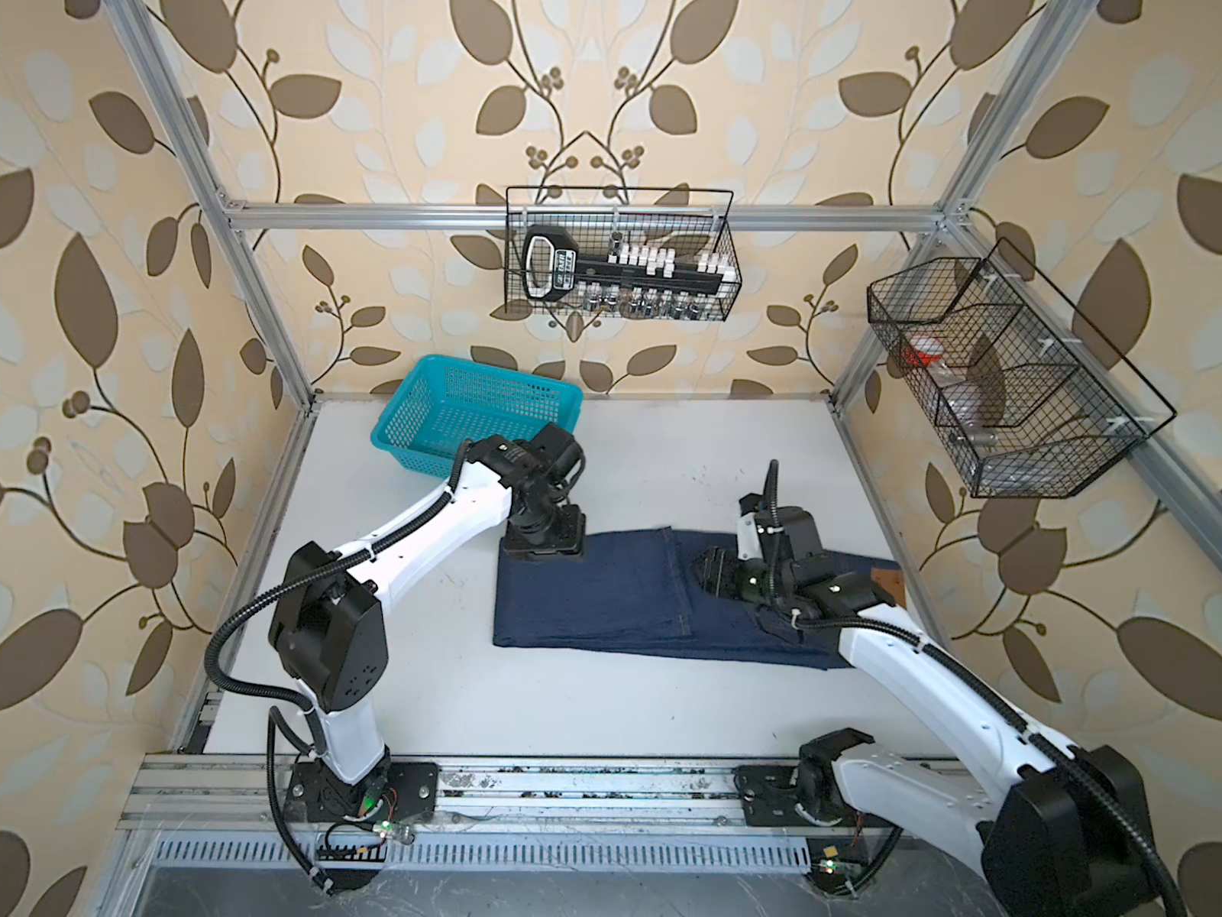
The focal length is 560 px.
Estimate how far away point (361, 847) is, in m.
0.740
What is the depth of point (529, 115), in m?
0.831
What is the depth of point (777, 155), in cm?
87.5
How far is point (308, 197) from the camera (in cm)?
92.8
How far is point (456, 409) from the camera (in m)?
1.212
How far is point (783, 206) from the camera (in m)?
0.932
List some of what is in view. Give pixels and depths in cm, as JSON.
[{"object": "black socket tool set", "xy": [621, 278], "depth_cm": 86.0}, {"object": "red capped clear container", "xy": [925, 350], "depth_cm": 82.5}]
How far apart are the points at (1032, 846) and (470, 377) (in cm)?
100.0
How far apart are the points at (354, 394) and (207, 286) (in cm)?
38.6
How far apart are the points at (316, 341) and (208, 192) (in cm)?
33.0
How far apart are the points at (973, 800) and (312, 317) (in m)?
1.182
